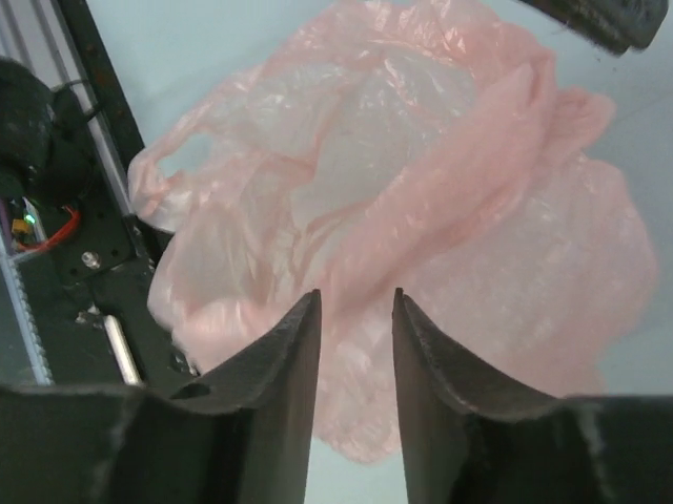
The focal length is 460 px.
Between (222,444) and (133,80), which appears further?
(133,80)

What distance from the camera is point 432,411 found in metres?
0.067

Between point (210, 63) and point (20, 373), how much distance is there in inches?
13.48

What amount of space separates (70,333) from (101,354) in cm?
3.5

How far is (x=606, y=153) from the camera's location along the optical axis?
1.384ft

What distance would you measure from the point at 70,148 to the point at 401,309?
1.293 feet

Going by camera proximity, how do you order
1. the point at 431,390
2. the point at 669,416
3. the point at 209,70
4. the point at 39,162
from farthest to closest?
1. the point at 209,70
2. the point at 39,162
3. the point at 431,390
4. the point at 669,416

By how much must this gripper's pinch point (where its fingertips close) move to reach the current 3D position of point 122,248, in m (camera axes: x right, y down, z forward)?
(-0.202, -0.020, 0.275)

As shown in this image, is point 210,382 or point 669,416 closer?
point 669,416

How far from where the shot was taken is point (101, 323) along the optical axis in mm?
416

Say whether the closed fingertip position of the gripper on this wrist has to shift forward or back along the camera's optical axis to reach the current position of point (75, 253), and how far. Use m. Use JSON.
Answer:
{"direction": "forward", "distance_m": 0.276}

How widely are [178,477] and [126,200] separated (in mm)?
447

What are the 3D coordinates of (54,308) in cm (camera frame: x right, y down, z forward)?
(-25.5, 5.1, 42.1)

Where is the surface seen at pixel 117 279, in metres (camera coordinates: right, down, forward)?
(-0.201, 0.026, 0.425)

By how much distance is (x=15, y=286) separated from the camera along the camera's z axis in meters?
0.429

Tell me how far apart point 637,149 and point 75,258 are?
54.0 cm

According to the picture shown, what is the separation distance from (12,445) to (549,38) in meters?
0.540

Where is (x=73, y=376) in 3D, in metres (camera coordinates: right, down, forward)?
(-0.230, 0.109, 0.407)

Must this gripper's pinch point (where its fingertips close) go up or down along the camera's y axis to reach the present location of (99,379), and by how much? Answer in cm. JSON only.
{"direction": "down", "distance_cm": 9.5}

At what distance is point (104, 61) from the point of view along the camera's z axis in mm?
483

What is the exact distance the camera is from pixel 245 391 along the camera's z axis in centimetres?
7.5

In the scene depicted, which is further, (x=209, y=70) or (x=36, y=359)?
(x=209, y=70)

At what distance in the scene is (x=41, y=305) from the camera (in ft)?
1.387

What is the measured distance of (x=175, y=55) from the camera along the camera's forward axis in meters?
0.478

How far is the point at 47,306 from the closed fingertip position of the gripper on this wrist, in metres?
0.383

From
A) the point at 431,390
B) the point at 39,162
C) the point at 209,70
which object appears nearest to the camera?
the point at 431,390

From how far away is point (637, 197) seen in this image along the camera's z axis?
41.0 cm
